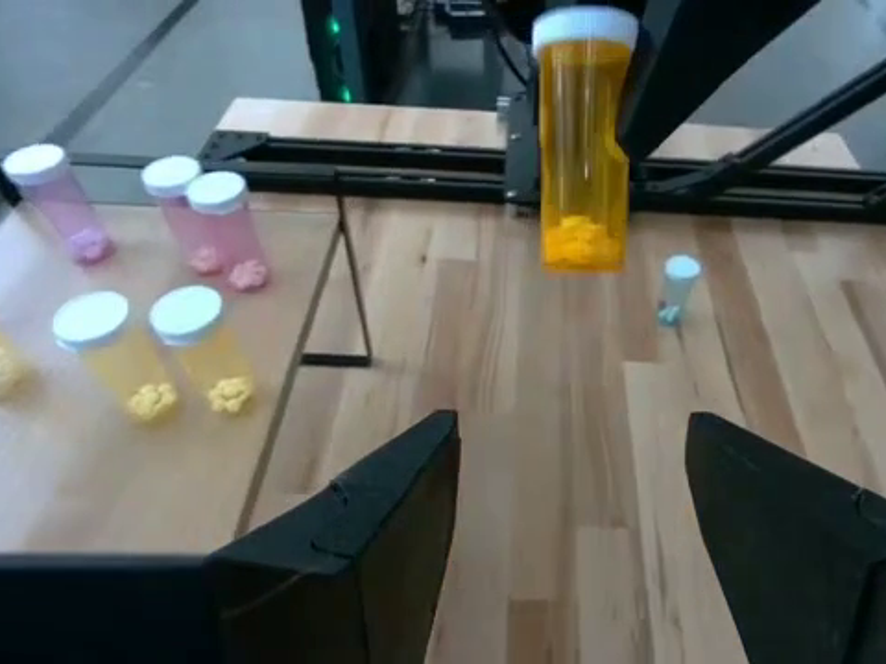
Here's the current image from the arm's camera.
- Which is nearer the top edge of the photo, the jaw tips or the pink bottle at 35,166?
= the pink bottle at 35,166
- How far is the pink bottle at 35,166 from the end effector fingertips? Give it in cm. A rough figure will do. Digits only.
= 33
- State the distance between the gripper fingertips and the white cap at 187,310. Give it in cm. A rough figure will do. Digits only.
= 19
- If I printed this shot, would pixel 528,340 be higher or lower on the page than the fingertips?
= higher
